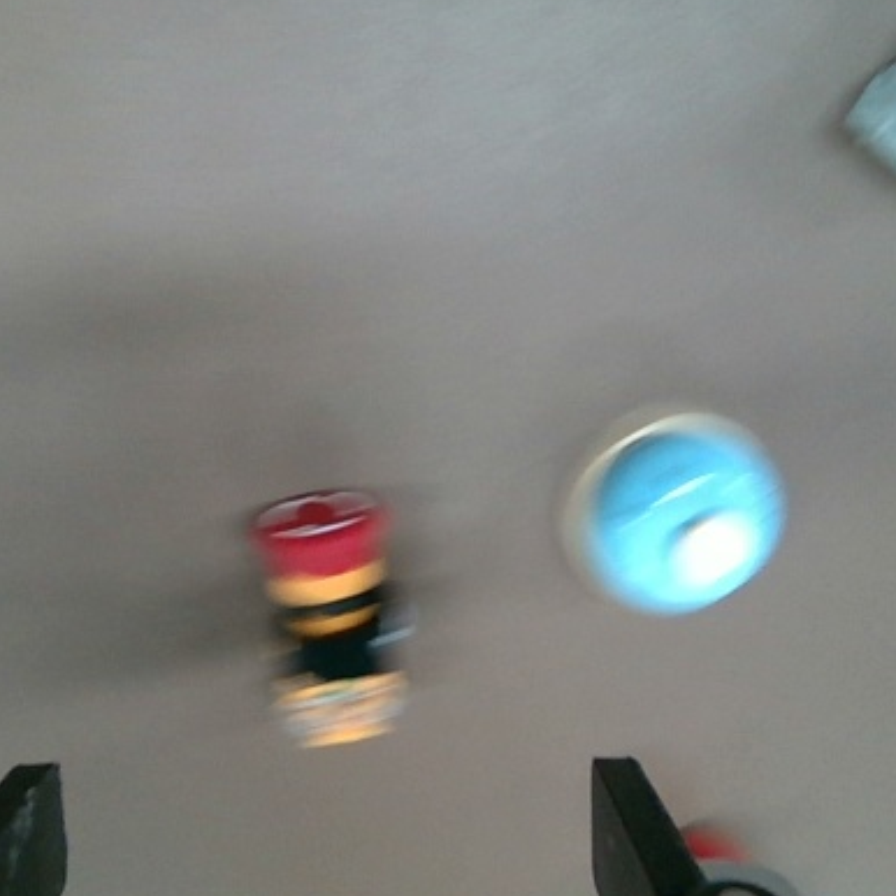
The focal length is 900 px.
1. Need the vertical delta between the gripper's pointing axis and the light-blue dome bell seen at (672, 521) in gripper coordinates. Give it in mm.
Up by 26 mm
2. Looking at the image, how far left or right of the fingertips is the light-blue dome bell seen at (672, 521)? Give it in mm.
Right by 97 mm
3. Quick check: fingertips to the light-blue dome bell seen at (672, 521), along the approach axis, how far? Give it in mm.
106 mm
